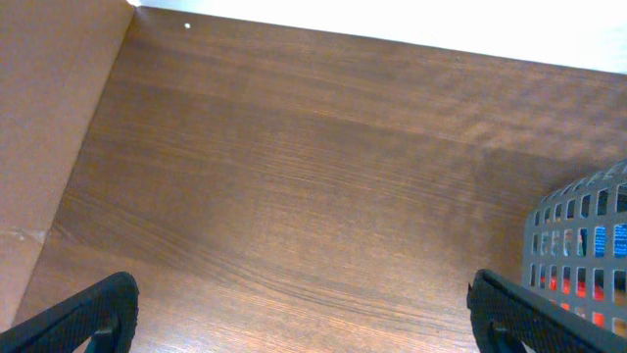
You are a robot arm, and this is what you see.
Of the spot at pixel x=423, y=317 and the spot at pixel x=187, y=41, the one farther from the camera is the spot at pixel x=187, y=41.
The camera sees the spot at pixel x=267, y=94 at a depth of fifty-one centimetres.
The distance between the lens and the spot at pixel x=332, y=165 is forty-eight centimetres.
The spot at pixel x=385, y=90 has a depth from the camera of fifty centimetres.
